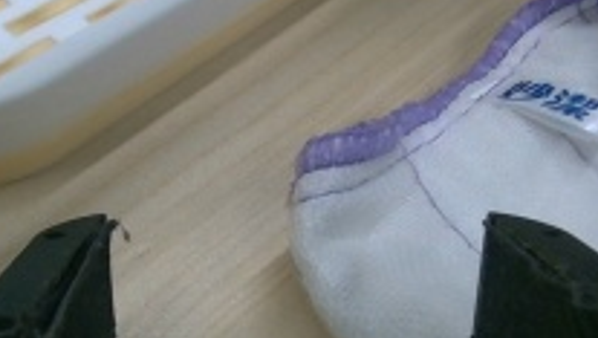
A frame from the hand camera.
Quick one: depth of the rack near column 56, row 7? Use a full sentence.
From where the picture was taken, the rack near column 56, row 7 is about 145 mm away.
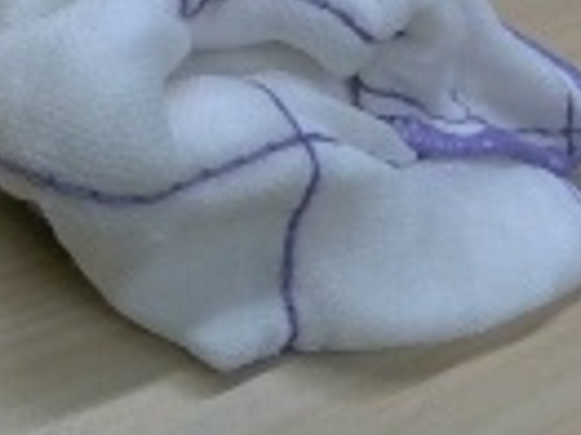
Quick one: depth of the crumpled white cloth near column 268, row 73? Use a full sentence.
From where the picture was taken, the crumpled white cloth near column 268, row 73 is about 163 mm away.
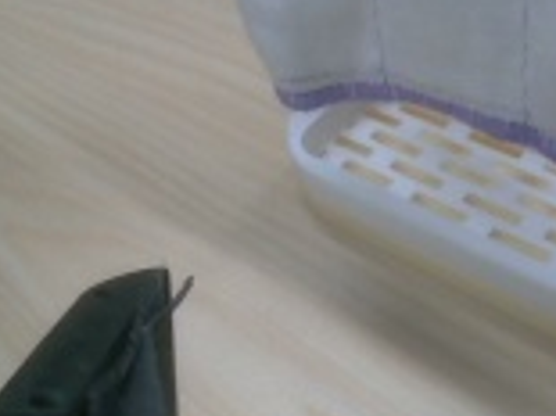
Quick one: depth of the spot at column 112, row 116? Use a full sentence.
From where the picture was taken, the spot at column 112, row 116 is about 361 mm away.
